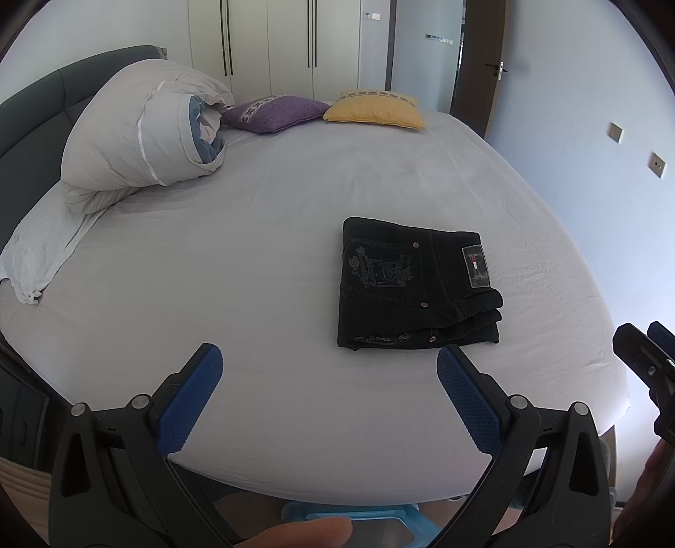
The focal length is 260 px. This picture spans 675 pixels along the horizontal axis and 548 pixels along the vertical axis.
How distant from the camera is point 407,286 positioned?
355 mm

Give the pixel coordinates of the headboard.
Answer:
[30, 105]

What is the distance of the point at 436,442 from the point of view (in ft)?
0.732

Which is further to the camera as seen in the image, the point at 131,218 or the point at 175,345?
the point at 131,218

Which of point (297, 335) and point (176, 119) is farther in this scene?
point (176, 119)

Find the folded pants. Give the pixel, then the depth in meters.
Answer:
[416, 284], 0.358 meters

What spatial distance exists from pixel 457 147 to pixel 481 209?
416 mm

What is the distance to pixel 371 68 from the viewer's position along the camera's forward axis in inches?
71.15

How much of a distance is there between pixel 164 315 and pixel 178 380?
319 mm

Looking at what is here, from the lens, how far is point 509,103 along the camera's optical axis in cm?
129.2

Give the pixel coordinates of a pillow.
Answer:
(40, 244)

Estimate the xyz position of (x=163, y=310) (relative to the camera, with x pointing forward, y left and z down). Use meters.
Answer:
(0.333, 0.250, 0.057)

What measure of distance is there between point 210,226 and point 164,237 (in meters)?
0.102

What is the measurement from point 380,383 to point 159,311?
1.075ft

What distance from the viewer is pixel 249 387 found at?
270 millimetres

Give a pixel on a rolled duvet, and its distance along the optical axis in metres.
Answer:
(139, 130), 0.384 metres

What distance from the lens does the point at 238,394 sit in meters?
0.263

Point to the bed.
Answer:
[252, 261]

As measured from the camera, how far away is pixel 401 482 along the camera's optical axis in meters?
0.197

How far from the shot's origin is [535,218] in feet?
1.679

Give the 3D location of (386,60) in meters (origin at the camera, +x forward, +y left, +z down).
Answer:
(1.818, -0.541, -2.000)

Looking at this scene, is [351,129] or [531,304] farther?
[351,129]
